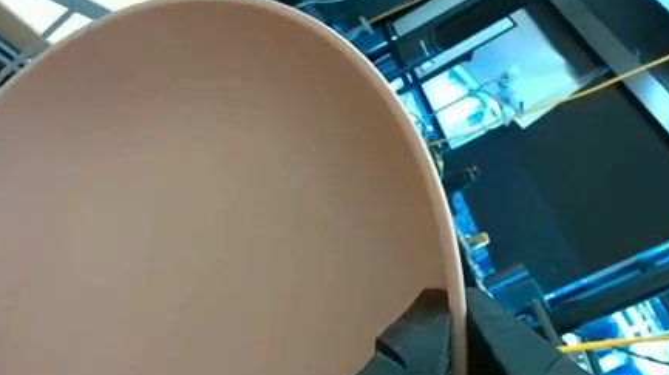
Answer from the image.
Is it the peach plate at pixel x=159, y=219 or the surface at x=552, y=60 that's closer to the camera? Answer in JSON.
Answer: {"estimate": "peach plate at pixel x=159, y=219"}
Could you estimate how far the surface at x=586, y=10 is from the camera? In cm, please. Round it. Answer in JSON.
Answer: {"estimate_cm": 346}
Range to the surface at x=163, y=57? In cm, please. Round it. Answer in JSON.
Answer: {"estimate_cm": 16}
Say the depth of the surface at x=606, y=204. In cm, please. Round it. Answer in JSON.
Answer: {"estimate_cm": 284}
Taking 9 centimeters as the threshold, is the surface at x=404, y=369 beyond it from the camera? Answer in JSON.
Answer: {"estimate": false}
